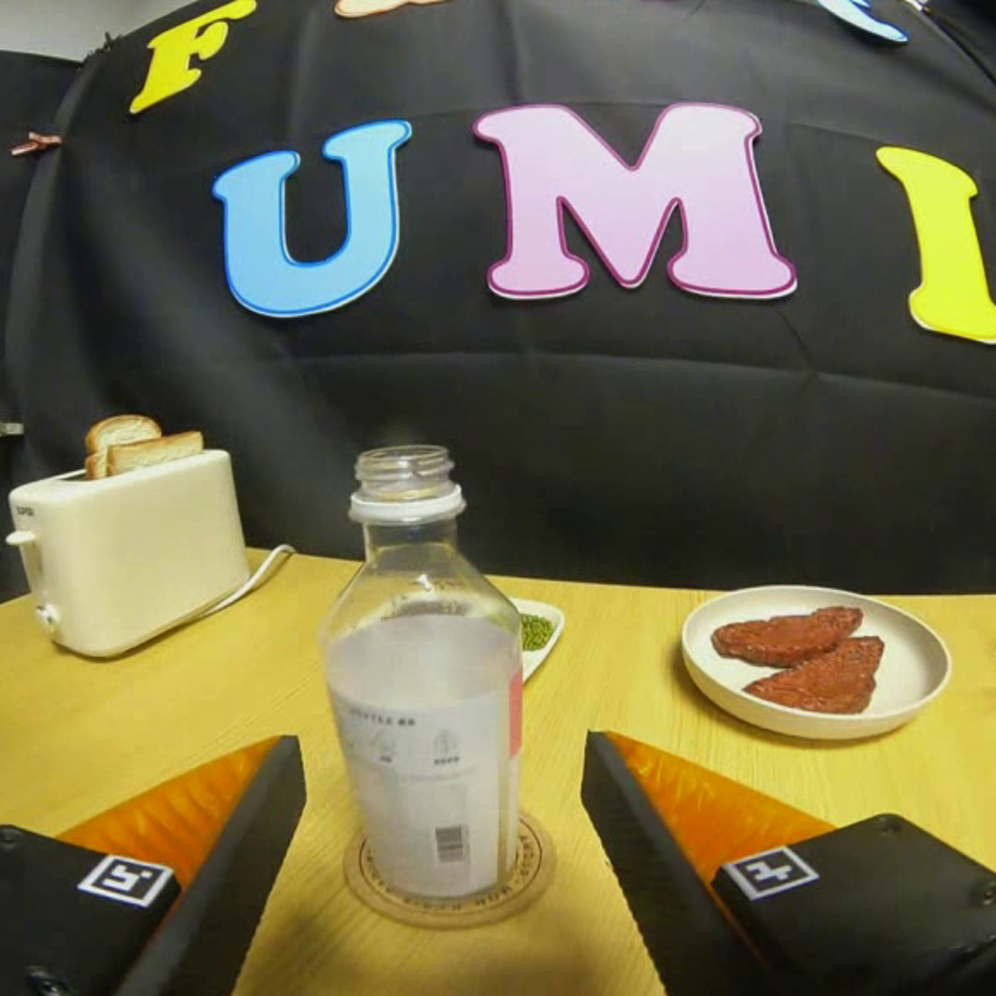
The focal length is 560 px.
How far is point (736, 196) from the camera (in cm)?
45.5
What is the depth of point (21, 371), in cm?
84.8
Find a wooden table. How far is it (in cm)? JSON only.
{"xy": [76, 734], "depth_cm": 29.3}
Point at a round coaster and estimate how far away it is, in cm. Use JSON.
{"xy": [450, 912], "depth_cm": 15.4}
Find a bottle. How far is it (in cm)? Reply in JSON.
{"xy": [426, 683], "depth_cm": 12.8}
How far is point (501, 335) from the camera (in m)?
0.594
